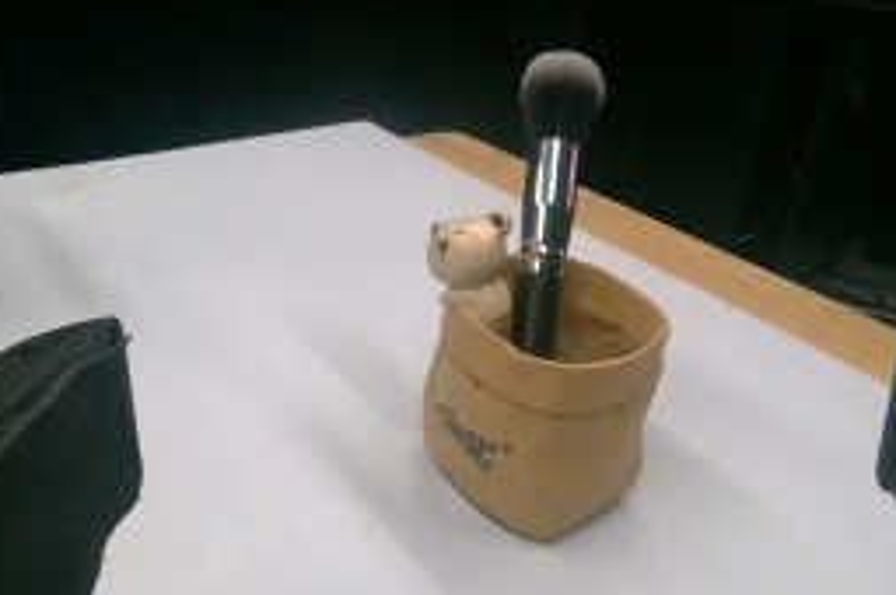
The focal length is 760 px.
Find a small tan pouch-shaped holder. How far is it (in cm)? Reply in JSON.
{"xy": [533, 421], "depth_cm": 24.5}
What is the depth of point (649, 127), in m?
1.672
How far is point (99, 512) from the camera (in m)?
0.079
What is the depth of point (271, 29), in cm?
102.0
